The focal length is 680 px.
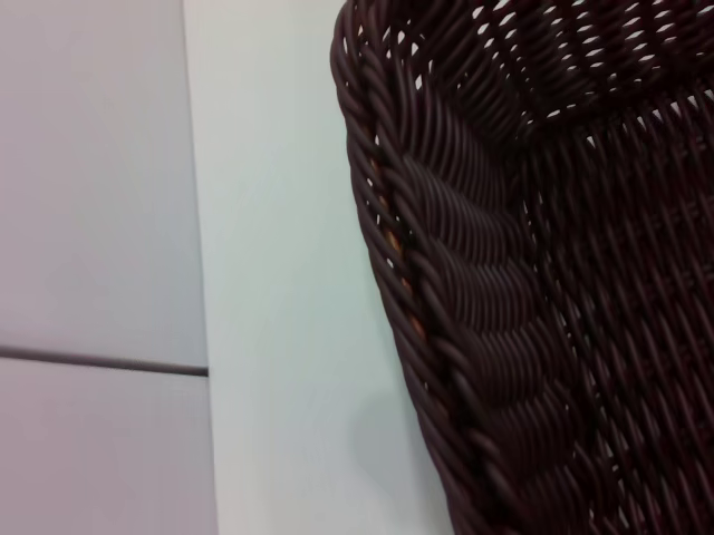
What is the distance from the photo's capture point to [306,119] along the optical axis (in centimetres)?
36.8

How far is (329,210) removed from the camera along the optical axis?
35.6 centimetres

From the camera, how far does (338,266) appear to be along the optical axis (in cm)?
35.0
